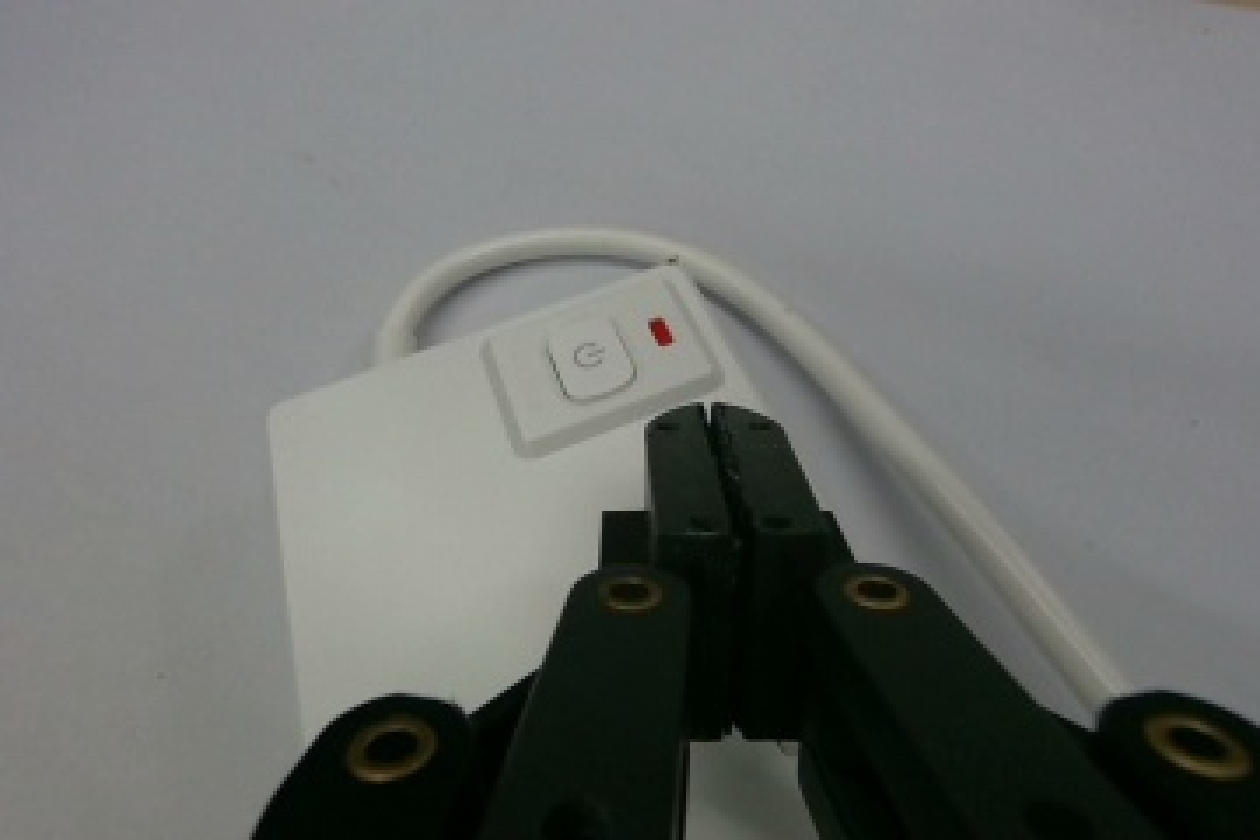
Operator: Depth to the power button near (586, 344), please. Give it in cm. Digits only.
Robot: 13.9
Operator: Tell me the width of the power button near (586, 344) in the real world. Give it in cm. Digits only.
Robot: 1.3
